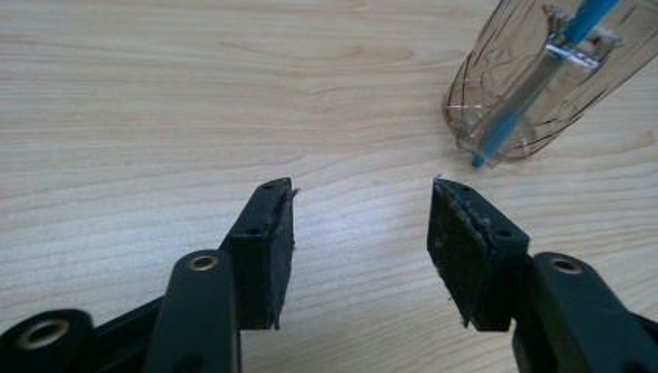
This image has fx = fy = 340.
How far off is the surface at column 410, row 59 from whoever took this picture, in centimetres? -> approx. 25.2 centimetres
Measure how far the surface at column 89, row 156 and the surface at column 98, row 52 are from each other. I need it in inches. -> approx. 2.9 inches
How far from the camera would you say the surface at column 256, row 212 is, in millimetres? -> approx. 85 millimetres
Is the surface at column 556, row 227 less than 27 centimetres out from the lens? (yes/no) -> yes
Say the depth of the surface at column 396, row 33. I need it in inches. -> approx. 10.6 inches
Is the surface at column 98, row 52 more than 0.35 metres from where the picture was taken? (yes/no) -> no
